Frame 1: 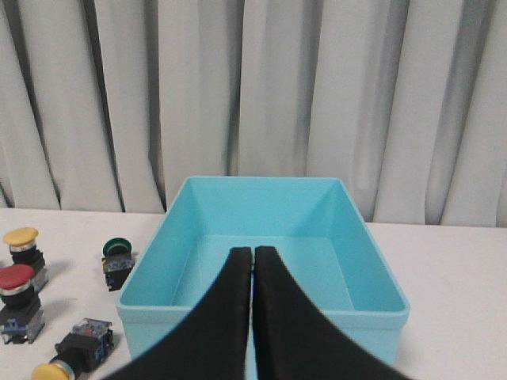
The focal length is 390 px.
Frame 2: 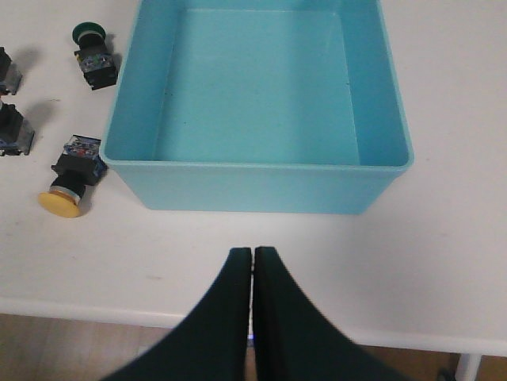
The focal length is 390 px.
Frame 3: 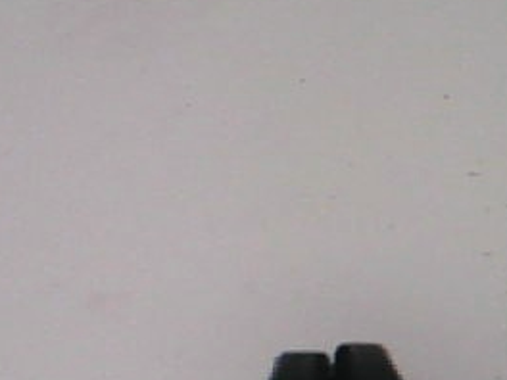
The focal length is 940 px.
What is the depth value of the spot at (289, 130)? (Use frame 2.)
0.425 m.

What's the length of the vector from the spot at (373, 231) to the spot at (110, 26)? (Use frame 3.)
0.234 m.

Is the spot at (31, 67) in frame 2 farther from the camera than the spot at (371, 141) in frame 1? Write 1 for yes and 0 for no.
0

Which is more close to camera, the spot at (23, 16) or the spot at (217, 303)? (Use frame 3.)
The spot at (217, 303).

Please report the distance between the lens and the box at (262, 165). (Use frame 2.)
0.291 m.

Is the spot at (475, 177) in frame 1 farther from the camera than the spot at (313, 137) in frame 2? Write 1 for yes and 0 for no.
1

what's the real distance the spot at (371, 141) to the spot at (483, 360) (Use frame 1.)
0.351 m.

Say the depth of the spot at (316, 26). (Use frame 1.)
0.586 m.

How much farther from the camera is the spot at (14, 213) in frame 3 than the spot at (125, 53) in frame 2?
0.154 m.

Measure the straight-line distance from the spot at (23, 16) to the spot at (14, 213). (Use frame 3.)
0.162 m.

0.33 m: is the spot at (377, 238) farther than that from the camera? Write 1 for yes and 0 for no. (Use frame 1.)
1

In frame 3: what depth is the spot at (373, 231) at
0.443 m.

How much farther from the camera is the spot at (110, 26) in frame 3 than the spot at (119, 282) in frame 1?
0.088 m.

